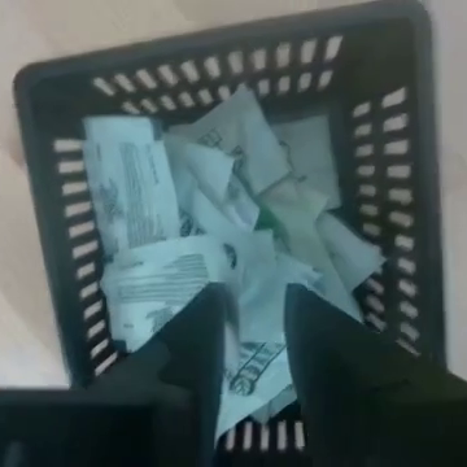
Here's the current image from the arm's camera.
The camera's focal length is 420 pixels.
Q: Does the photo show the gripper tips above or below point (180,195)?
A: below
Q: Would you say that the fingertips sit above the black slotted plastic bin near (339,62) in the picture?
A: no
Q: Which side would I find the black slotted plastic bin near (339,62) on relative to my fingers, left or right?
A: right
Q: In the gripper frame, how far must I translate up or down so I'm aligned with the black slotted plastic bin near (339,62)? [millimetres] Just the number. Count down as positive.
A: -59
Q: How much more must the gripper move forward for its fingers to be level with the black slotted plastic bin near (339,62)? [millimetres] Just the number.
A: 42
